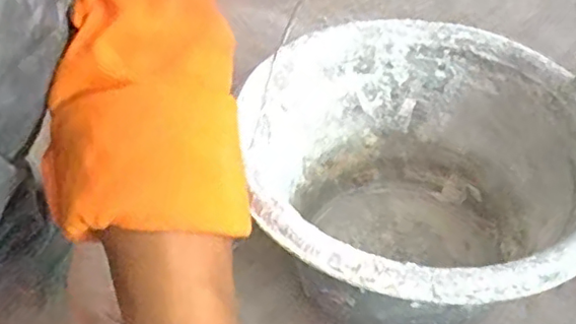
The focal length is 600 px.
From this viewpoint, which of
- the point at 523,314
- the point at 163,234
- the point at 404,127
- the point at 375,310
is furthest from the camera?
the point at 404,127

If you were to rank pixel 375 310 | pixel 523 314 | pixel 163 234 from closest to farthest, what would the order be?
1. pixel 163 234
2. pixel 375 310
3. pixel 523 314

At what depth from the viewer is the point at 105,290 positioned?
0.428 m

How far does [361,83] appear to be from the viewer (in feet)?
1.591

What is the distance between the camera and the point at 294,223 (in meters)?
0.322

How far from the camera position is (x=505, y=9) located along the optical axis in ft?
2.652

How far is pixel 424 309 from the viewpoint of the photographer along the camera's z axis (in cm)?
35.7

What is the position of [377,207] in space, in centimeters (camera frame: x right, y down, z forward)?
(8.0, 4.0, 53.2)

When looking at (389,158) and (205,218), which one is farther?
(389,158)

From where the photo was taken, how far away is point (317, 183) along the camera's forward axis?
1.666 feet

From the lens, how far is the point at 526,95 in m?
0.442

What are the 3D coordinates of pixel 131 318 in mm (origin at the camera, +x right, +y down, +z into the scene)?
(-66, 67, 263)

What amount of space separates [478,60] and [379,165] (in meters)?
0.129

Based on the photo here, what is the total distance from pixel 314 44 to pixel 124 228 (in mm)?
241

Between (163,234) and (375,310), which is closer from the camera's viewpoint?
(163,234)

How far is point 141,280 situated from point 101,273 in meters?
0.187

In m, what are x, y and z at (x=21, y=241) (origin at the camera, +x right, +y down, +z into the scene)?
(-0.174, 0.052, 0.413)

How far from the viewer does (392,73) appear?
0.484 metres

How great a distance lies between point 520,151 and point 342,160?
145 millimetres

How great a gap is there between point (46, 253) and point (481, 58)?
0.344 meters

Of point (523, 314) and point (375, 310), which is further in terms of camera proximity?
point (523, 314)

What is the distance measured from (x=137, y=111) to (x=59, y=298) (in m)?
0.205

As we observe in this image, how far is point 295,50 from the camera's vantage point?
0.443m
